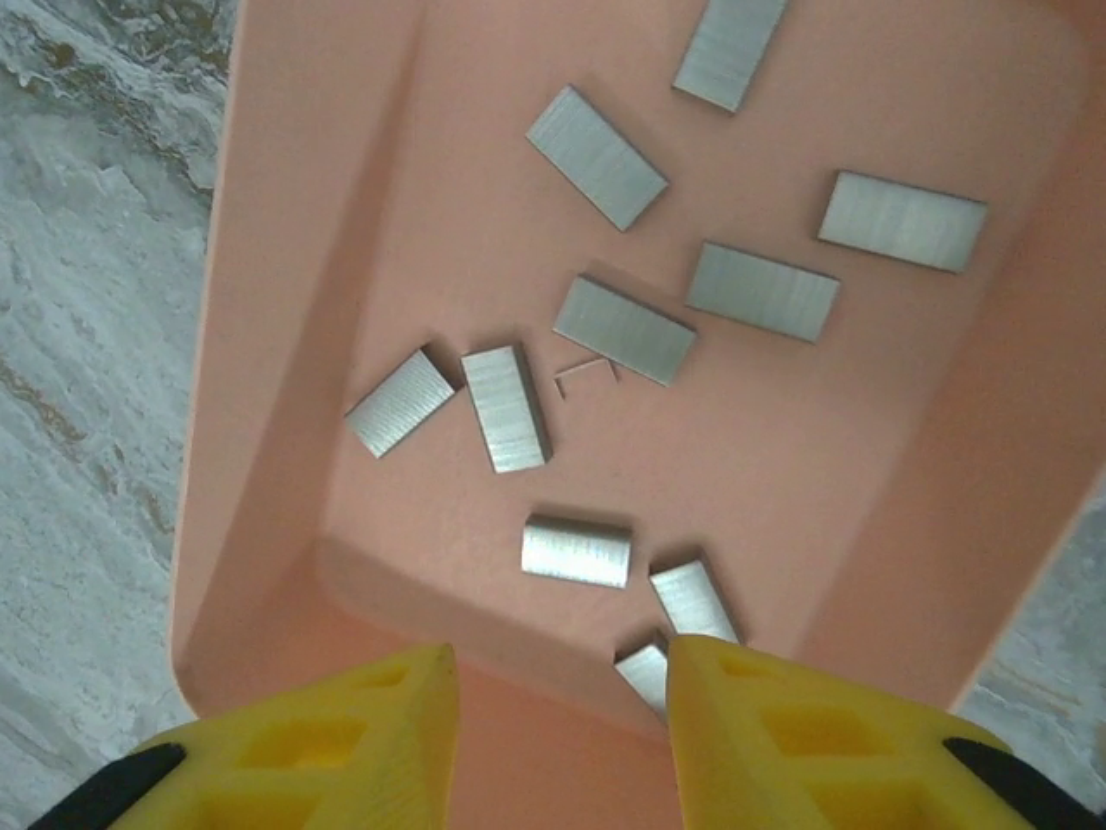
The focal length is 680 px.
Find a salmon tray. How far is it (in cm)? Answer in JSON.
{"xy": [261, 346], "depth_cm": 12.7}
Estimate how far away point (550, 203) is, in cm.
13.3
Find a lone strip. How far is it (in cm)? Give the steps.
Location: (579, 550)
Edges: (523, 543), (630, 559)
Apparent size = √((630 - 523)² + (559 - 543)²) = 108 px
Physical size ≈ 2.4 cm
Depth = focal length × physical size / apparent size = 680 × 2.4 / 108 = 15.1 cm
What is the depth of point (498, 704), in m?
0.16
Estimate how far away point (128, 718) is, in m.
0.20
